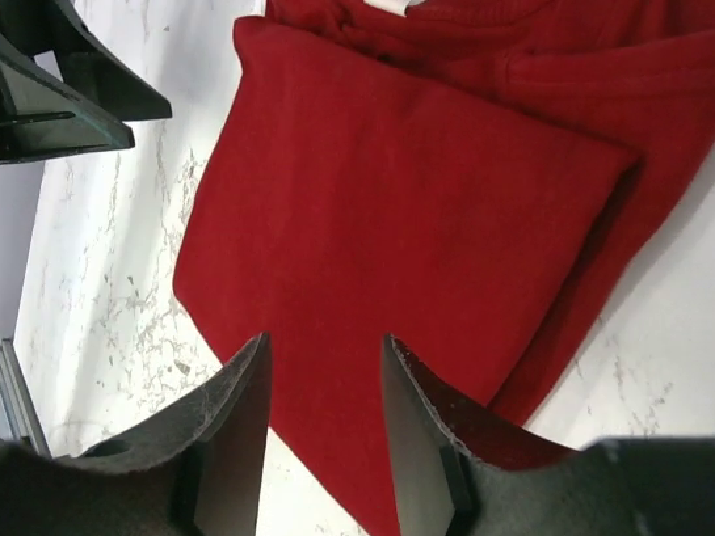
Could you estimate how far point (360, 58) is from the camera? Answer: 234 mm.
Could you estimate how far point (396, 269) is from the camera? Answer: 226 mm.
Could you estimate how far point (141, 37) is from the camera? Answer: 480 mm.
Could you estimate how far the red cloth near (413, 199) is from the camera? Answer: 216 mm.
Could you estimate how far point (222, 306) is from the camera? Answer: 311 mm.
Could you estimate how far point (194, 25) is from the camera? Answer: 408 mm.
